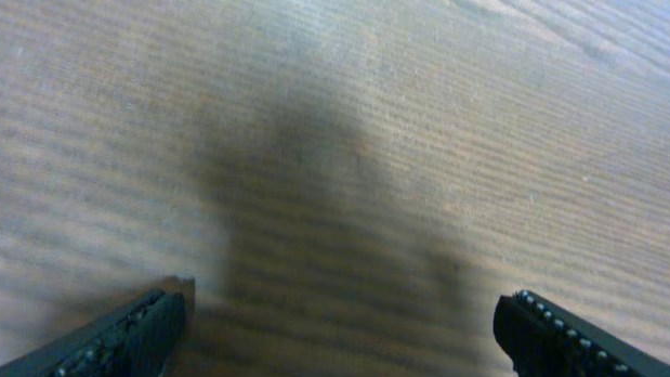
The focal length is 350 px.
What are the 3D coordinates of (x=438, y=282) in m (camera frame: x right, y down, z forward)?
(0.037, 0.033, 0.124)

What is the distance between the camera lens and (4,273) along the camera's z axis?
94mm

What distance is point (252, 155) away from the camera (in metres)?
0.123

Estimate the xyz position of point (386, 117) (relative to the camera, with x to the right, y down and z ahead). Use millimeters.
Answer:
(21, -29, 144)

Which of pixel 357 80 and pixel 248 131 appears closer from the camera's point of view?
pixel 248 131

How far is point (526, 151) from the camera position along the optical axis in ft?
0.516

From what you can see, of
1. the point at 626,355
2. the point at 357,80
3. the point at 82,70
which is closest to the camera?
the point at 626,355

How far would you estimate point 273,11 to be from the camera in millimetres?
149

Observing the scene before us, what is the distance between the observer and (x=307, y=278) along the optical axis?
0.113 m

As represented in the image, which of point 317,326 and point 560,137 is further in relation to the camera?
point 560,137

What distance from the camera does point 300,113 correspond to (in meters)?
0.134

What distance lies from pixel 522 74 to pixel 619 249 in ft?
0.307

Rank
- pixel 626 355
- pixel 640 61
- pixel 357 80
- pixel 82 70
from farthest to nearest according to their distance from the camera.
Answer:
pixel 640 61 > pixel 357 80 > pixel 82 70 > pixel 626 355

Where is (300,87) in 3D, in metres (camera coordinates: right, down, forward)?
(-0.014, -0.040, 0.138)

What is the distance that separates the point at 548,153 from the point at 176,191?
15.8cm

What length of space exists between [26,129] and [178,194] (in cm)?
4.9

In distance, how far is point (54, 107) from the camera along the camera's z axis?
0.112m

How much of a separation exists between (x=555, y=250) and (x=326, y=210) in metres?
0.098

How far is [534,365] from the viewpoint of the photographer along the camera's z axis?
8.5 cm

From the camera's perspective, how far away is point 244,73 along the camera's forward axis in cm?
13.4

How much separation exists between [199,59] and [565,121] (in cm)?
17.1

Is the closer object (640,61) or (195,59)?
(195,59)
